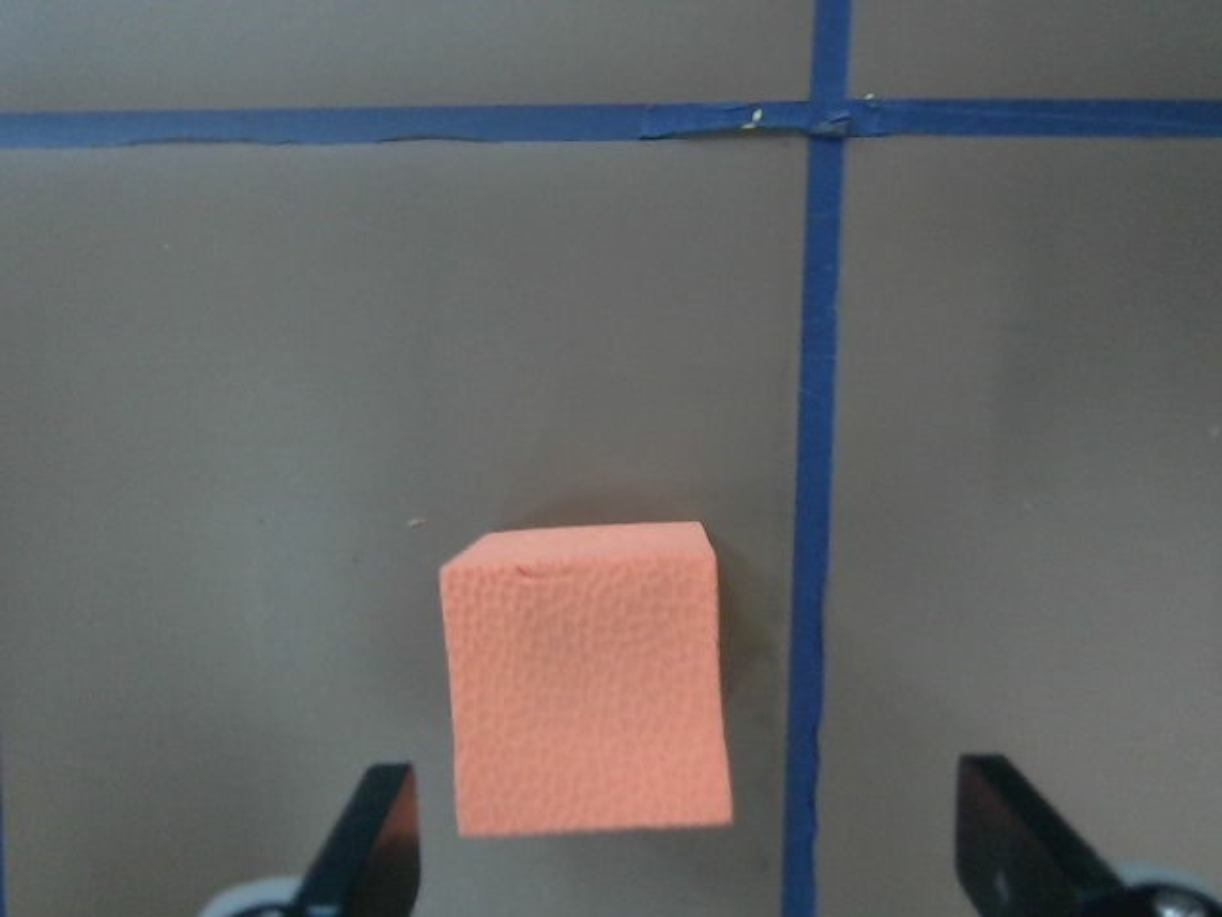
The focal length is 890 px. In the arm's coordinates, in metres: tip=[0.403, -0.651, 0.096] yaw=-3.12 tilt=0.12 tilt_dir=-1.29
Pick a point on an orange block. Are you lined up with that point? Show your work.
Orange block: at (579, 629)
Where the gripper would land: (676, 736)
Gap right in the picture ≈ -0.020 m
Gap up in the picture ≈ 0.023 m
Picture right, in the arm's axes = (cos(yaw), sin(yaw)) = (cos(-3.12), sin(-3.12)) = (-1.000, -0.022)
Picture up, in the arm's axes = (-sin(yaw), cos(yaw)) = (0.022, -1.000)
Move = gap right × picture right + gap up × picture up = -0.020 × (-1.000, -0.022) + 0.023 × (0.022, -1.000) = (0.021, -0.023) m
New position = tip + move = (0.403, -0.651) + (0.021, -0.023) = (0.424, -0.674) m
Length of the move = √(0.021² + (-0.023)²) = 0.031 m
Lined up (within 0.02 m)? 0.031 ≥ 0.02, so no
